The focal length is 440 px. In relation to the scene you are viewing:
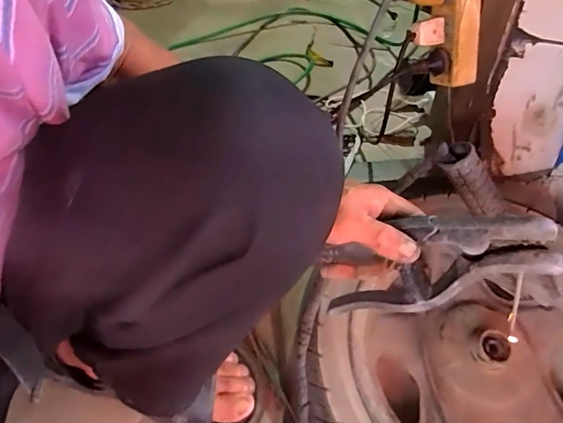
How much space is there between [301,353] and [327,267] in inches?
5.64

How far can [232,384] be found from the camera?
1.733 ft

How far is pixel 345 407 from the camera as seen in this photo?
1.634ft

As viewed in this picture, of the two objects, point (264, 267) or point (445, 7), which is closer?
point (264, 267)

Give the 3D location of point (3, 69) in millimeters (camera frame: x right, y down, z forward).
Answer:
(-135, -69, 204)

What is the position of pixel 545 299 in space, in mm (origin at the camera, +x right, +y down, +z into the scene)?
(337, 111, 586)

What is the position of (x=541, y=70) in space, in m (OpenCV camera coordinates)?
(0.367, -0.200, 0.622)

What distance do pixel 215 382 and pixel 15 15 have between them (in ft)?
1.425

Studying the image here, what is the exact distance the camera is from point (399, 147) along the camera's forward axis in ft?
2.567

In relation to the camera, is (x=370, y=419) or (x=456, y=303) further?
(x=456, y=303)

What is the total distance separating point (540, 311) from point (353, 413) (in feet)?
0.951

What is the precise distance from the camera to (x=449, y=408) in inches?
20.66

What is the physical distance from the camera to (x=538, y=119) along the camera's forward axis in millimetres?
686

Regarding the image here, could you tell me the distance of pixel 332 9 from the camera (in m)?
1.259

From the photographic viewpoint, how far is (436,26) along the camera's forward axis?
1.849 ft

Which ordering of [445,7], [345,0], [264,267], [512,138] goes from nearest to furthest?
[264,267] < [445,7] < [512,138] < [345,0]

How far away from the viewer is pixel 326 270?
1.406 ft

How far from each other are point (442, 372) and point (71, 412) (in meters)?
0.441

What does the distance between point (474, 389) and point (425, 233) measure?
0.257 meters

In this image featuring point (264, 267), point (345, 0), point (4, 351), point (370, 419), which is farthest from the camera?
point (345, 0)

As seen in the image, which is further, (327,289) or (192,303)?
(327,289)

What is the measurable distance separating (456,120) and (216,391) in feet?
1.689

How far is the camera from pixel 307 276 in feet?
2.113
